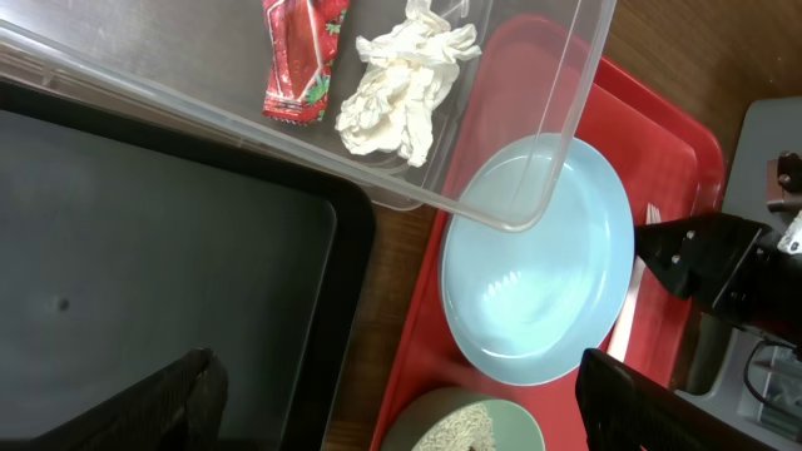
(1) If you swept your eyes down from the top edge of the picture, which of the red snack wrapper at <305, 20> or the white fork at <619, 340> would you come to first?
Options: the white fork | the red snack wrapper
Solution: the red snack wrapper
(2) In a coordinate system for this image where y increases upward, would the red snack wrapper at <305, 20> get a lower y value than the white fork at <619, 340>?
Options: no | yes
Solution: no
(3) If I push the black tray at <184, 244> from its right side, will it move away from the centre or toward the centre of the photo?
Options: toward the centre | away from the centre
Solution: away from the centre
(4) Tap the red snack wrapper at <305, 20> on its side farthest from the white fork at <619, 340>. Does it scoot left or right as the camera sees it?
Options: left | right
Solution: right
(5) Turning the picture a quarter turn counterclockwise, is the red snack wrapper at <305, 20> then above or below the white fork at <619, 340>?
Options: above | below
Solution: below
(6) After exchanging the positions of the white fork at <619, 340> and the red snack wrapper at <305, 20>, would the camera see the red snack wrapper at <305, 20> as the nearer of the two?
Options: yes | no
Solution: no
